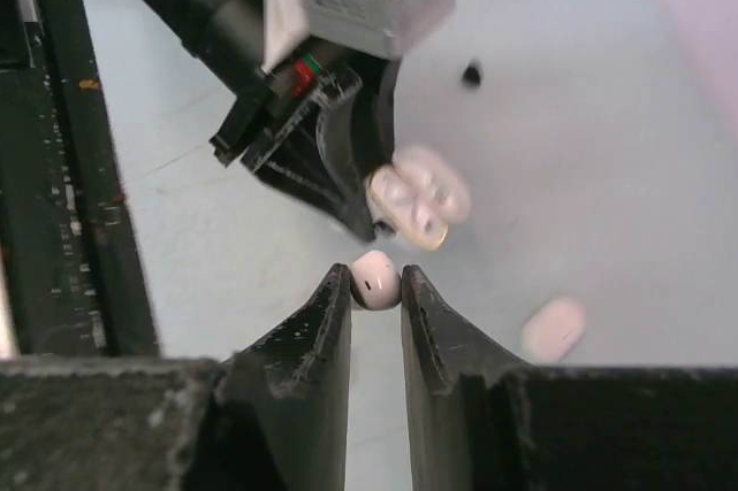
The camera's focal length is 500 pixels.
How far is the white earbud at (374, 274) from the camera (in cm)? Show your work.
Real span ≈ 1.7 cm
Edges: (373, 251), (377, 309)
Span in the image = √((377 − 373)² + (309 − 251)²) = 58 px
Distance = focal length × real span / span in the image = 500 × 1.7 / 58 = 14.7 cm
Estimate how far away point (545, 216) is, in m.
0.481
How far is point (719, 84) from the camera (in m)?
0.641
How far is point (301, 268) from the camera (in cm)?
38.6
